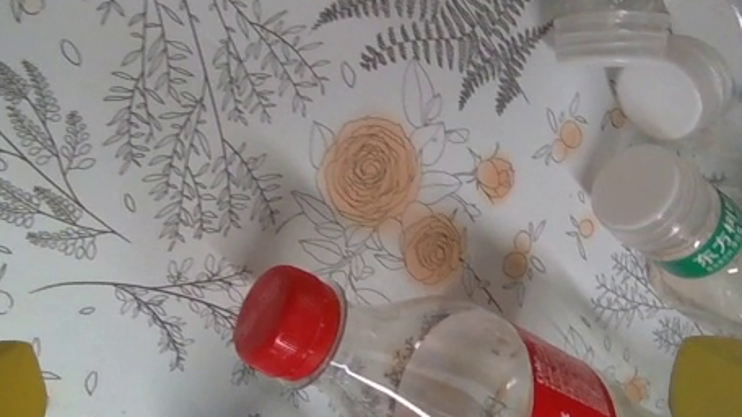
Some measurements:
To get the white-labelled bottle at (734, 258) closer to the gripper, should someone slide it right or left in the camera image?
Left
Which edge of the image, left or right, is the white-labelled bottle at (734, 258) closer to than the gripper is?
Right
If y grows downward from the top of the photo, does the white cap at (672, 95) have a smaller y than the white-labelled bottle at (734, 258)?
Yes
